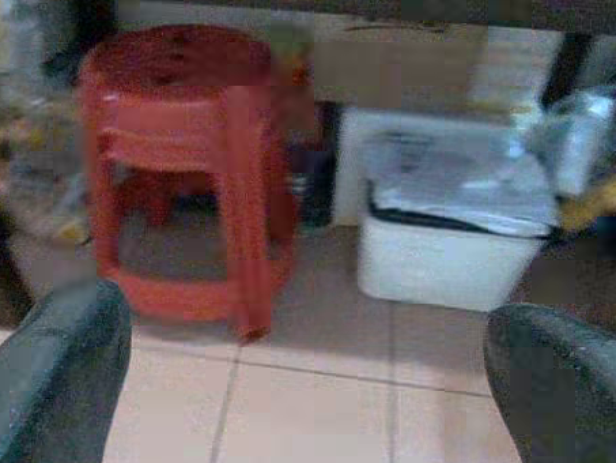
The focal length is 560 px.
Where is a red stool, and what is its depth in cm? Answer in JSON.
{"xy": [191, 161], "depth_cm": 80.2}
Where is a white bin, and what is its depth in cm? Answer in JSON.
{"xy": [454, 234], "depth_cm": 95.6}
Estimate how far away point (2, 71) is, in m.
1.139
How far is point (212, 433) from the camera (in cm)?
92.0
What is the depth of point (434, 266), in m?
1.022
